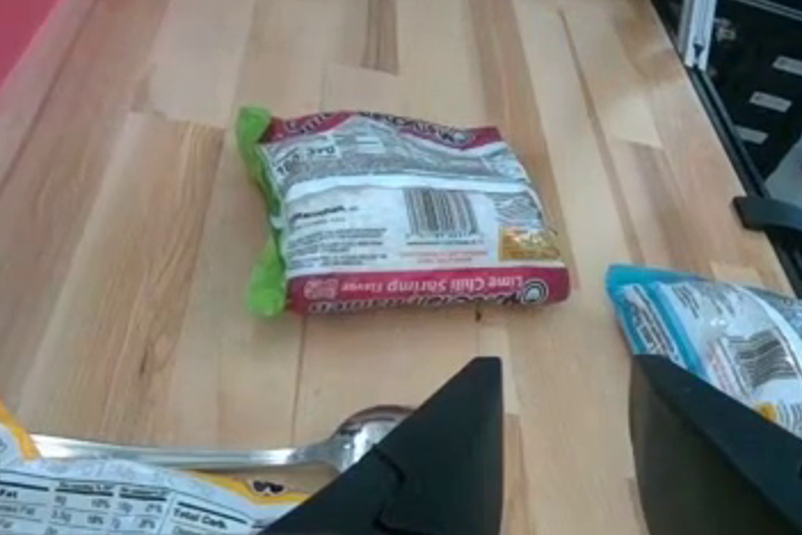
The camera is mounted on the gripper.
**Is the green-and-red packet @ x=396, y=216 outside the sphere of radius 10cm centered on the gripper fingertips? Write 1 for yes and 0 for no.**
1

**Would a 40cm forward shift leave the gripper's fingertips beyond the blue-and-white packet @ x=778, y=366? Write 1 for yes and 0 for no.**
1

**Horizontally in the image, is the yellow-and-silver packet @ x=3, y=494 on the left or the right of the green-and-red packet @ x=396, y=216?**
Left

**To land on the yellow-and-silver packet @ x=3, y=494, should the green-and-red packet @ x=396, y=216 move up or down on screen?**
Down

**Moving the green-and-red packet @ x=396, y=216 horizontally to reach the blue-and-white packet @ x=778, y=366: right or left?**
Right

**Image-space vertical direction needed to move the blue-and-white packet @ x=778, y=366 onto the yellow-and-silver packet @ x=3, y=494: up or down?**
Down

